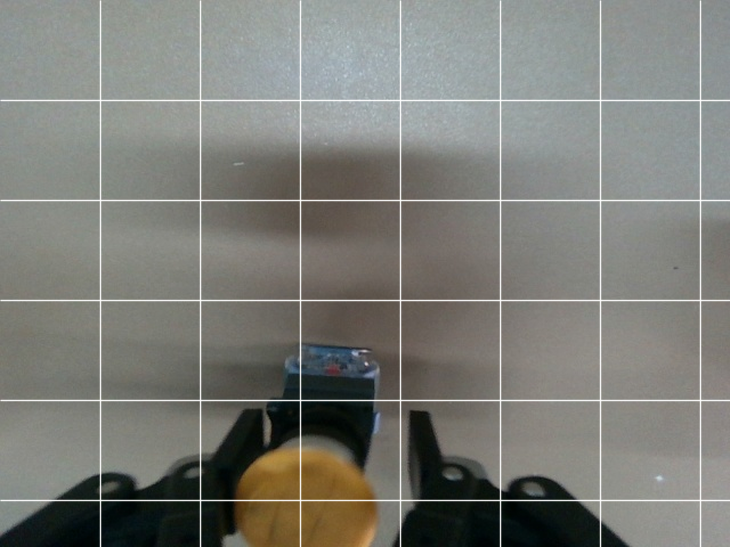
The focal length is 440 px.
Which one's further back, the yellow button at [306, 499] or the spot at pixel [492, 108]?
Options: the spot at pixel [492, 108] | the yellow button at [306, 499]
the spot at pixel [492, 108]

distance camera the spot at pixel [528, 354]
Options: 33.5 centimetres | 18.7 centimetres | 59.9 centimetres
18.7 centimetres

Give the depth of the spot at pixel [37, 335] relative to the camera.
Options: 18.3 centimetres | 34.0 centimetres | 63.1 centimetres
18.3 centimetres

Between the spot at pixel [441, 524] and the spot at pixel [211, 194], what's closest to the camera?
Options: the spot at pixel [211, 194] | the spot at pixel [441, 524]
the spot at pixel [441, 524]

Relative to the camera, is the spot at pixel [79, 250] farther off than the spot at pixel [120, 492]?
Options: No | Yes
Yes

